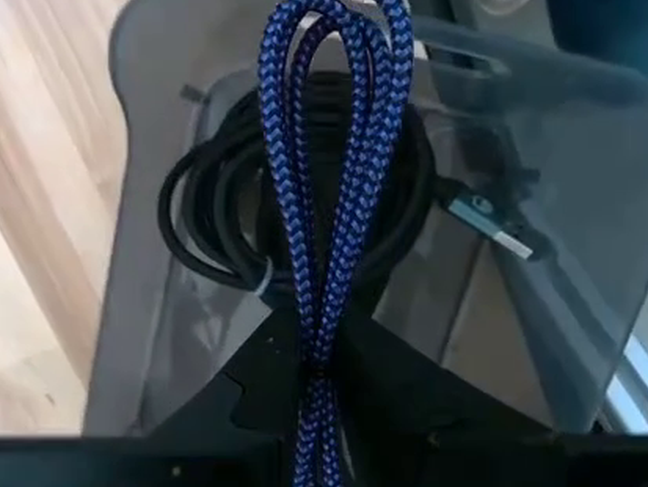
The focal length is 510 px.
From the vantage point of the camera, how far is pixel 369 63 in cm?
9.4

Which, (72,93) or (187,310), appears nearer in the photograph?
(72,93)

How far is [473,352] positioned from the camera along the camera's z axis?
21.8 cm

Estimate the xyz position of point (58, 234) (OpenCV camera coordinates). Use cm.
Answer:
(-11.3, -0.4, 20.5)

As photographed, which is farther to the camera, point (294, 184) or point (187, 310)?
point (187, 310)

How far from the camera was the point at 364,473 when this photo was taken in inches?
3.23

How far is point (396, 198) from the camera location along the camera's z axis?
0.179m

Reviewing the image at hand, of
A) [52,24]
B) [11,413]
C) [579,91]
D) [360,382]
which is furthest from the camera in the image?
[11,413]

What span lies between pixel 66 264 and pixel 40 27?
97 millimetres

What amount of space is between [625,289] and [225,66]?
0.155 meters

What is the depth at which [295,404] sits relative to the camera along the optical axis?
0.076 m

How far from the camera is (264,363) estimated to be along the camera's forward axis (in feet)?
0.243

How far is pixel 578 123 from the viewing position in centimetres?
14.8

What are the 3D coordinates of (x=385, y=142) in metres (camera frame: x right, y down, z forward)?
(0.011, -0.018, 0.093)

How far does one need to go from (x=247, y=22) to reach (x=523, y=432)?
0.585 ft

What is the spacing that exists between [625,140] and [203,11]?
0.148 m

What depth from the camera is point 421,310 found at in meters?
0.215

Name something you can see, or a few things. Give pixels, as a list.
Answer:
- grey plastic bin (578, 189)
- blue braided cable (322, 189)
